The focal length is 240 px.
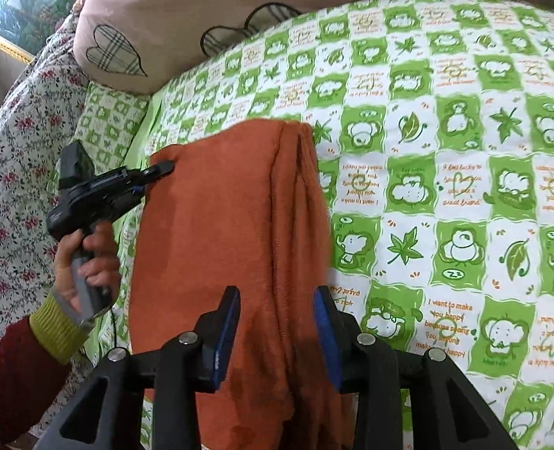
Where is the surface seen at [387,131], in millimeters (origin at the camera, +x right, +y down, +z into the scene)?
(84, -72, 165)

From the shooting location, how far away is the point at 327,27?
20.5cm

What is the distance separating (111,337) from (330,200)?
0.423 m

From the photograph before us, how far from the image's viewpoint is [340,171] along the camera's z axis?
18.9cm

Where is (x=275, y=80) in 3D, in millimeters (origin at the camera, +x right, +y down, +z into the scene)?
(-2, -164, 245)

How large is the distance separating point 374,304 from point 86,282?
254 millimetres

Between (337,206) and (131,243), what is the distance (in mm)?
352

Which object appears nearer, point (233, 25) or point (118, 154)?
point (233, 25)

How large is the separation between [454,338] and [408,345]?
30mm

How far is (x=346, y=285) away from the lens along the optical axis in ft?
0.538

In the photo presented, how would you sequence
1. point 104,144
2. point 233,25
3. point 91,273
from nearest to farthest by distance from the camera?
point 91,273 → point 233,25 → point 104,144

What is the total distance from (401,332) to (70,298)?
0.965ft

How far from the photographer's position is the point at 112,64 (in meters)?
0.385

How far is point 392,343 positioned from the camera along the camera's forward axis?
0.130 meters

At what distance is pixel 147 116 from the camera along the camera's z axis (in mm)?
509

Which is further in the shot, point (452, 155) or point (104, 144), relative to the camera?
point (104, 144)

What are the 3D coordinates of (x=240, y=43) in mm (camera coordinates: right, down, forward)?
(-53, -267, 286)

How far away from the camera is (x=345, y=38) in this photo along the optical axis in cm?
19.5

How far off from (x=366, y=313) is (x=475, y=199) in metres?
0.106

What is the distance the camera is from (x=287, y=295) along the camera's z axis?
0.144 meters

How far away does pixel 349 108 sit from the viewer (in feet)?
0.604

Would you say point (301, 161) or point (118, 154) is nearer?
point (301, 161)

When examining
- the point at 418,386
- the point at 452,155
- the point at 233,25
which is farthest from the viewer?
the point at 233,25
